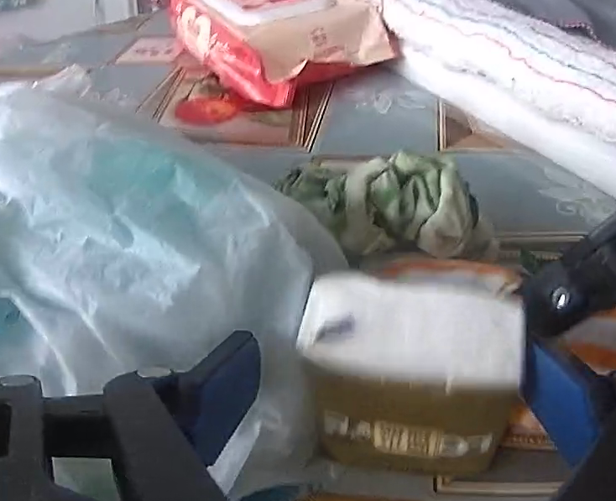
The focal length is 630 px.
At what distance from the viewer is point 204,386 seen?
0.11 meters

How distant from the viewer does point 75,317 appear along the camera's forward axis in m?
0.15

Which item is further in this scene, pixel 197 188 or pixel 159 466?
pixel 197 188

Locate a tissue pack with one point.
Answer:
(409, 353)

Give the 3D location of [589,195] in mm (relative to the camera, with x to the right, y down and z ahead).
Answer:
(146, -27, 303)

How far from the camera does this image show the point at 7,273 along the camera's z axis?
0.15 m

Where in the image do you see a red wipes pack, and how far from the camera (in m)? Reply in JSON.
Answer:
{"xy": [264, 28], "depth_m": 0.404}

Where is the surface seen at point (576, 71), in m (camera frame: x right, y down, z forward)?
(0.151, -0.100, 0.321)

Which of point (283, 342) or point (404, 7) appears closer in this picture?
point (283, 342)

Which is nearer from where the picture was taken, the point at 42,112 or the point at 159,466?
the point at 159,466

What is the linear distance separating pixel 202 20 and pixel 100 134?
30.9 cm

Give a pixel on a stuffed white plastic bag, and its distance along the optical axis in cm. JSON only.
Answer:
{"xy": [31, 227], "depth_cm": 15.3}

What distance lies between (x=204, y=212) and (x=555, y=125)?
22.8 cm

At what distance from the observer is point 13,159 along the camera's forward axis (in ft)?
0.52

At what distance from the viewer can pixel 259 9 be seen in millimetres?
414

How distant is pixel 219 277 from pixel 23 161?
63 millimetres

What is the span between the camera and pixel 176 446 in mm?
80

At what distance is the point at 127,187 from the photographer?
0.535 ft

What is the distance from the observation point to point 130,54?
1.675ft

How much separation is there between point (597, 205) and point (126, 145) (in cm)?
23.6
